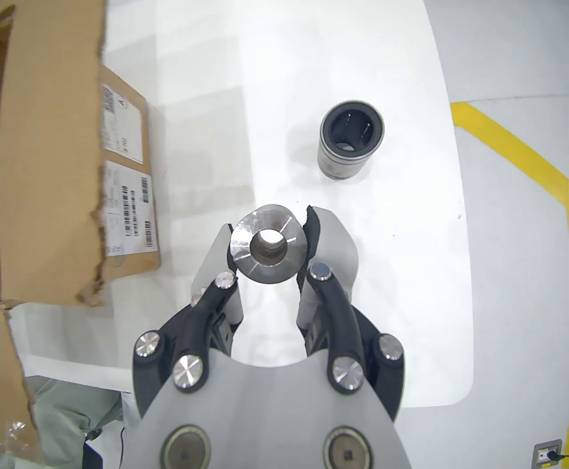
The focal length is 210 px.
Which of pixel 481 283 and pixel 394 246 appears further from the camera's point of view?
pixel 481 283

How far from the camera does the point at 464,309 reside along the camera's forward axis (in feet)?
0.703

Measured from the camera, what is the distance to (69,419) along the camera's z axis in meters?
0.427

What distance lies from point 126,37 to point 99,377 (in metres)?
0.510

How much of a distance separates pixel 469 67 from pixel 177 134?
3.652ft

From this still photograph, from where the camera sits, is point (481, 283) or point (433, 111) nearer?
point (433, 111)

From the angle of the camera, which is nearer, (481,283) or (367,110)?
(367,110)

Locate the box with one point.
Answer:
[50,133]

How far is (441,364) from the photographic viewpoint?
217 mm

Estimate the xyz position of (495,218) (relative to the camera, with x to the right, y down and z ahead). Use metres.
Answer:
(0.777, -0.032, 0.708)

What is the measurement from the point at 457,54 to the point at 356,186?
102.3 cm

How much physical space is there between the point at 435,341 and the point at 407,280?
0.243ft

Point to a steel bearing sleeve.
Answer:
[351,138]

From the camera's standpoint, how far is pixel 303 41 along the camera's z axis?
9.72 inches

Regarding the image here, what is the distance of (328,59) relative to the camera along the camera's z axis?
242 millimetres

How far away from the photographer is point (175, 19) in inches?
10.86

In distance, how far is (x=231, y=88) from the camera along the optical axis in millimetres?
262

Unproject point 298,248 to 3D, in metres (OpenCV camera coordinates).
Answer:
(0.008, 0.010, 0.095)

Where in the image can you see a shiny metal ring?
(268, 255)

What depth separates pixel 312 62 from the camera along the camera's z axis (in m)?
0.245
